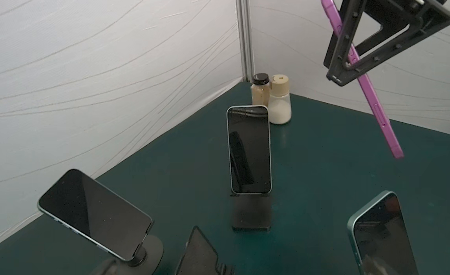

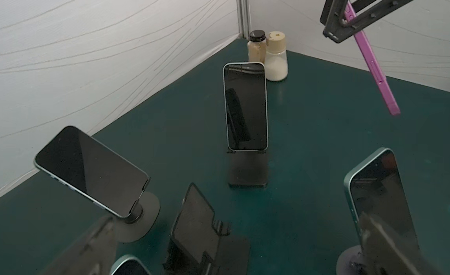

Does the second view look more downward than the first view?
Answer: yes
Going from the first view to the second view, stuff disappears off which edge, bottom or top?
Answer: top
